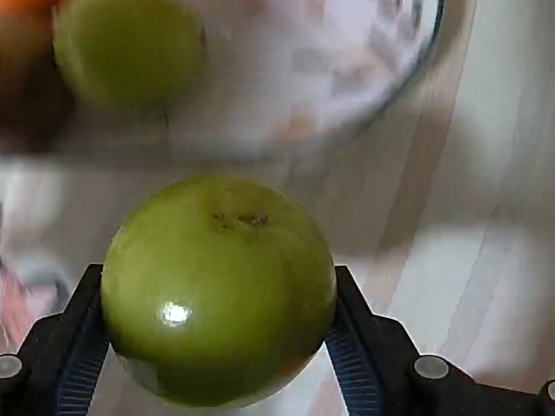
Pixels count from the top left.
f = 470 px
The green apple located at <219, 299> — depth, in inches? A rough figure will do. 3 inches
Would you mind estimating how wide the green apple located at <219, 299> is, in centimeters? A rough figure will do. 5 centimeters
